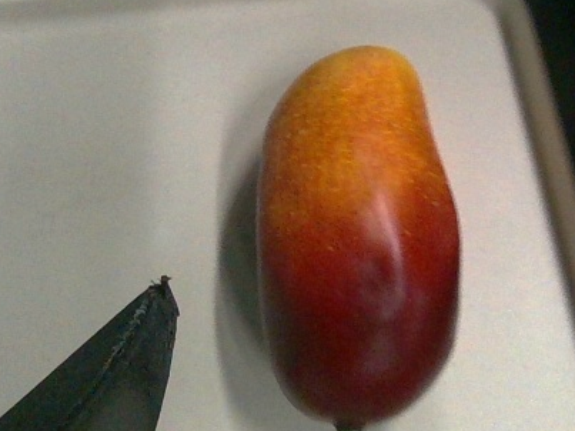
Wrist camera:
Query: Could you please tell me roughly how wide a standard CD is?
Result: About 12 centimetres.
Query: Along the direction of approach, how far does the mango seen at (x=357, y=237) lie ahead of the tips (cm)? No need to be exact.
Result: 4
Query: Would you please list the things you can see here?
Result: A mango, a pale tray-like surface and a dark gripper finger.
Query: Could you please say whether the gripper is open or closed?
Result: I can't tell for certain, as only one dark finger is clearly visible.
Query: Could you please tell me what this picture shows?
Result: A close view from above shows a shiny red and orange mango lying on a pale, tray-like surface, with a dark pointed gripper finger at the lower left.
